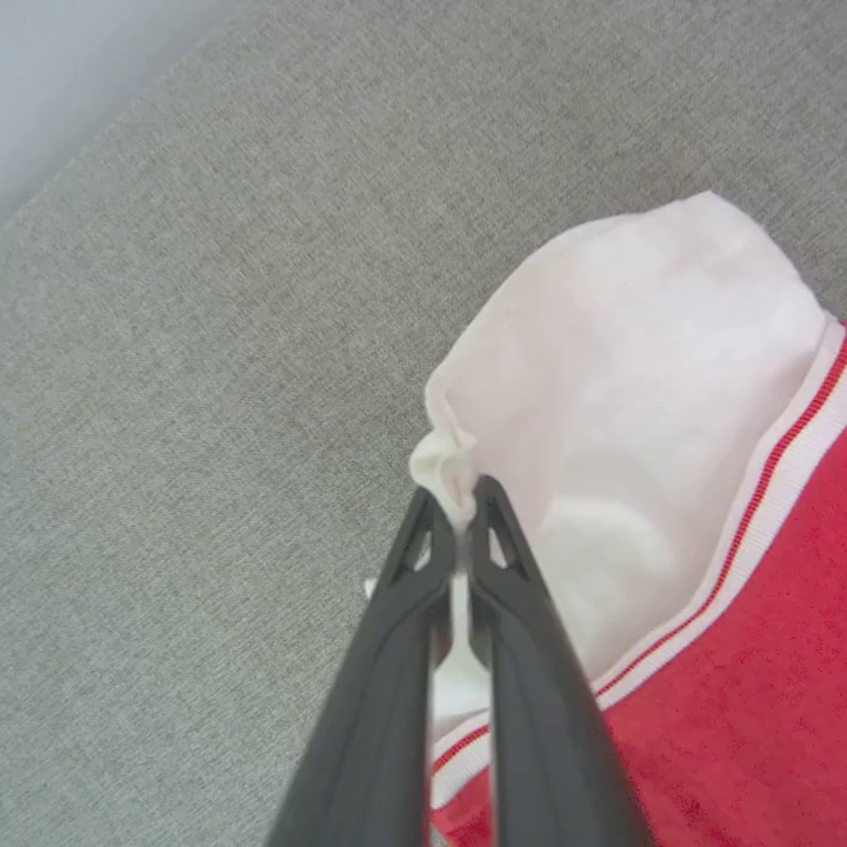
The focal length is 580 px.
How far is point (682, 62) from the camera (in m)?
0.174
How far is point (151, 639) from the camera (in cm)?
17.8
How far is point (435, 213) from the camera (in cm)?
17.9
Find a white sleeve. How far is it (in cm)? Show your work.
Pixel: (649, 389)
Edge pixels: (515, 272), (727, 510)
Size in the image = √((727 - 515)² + (510 - 272)²) = 319 px
True size ≈ 8.5 cm
Distance = focal length × true size / size in the image = 580 × 8.5 / 319 = 15.5 cm
